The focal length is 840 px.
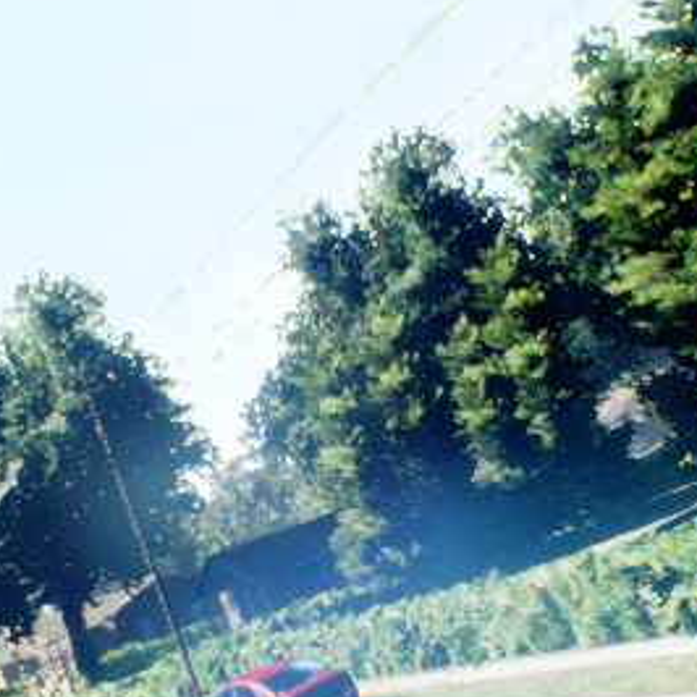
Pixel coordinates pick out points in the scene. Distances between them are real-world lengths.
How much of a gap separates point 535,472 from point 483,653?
95.4ft

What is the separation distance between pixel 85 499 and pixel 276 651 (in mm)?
24798

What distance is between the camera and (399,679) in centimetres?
1908

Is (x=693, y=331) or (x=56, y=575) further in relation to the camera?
(x=693, y=331)

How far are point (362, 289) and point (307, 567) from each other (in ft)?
66.2

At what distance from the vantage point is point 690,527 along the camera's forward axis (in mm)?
14942

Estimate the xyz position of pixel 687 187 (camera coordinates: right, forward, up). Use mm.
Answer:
(16116, 44598, 7059)

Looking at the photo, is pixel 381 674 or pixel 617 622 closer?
pixel 617 622

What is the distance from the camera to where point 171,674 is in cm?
2875

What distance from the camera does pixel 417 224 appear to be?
5408cm

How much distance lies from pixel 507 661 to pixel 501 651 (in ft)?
2.97

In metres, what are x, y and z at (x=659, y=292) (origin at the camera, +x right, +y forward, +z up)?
(15.76, 46.28, 2.27)

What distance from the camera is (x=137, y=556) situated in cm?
4270

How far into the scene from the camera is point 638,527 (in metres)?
35.9

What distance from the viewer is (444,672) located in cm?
1820

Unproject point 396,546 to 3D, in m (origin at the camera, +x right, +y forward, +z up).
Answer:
(2.13, 36.82, -9.03)

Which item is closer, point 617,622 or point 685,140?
point 617,622

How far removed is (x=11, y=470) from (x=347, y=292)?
86.8 feet

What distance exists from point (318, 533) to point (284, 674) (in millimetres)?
32851

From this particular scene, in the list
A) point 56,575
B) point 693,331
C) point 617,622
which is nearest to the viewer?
point 617,622

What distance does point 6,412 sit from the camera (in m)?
46.8

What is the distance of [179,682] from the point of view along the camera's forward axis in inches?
1104

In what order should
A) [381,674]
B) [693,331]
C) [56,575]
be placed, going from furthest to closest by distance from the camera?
[693,331], [56,575], [381,674]
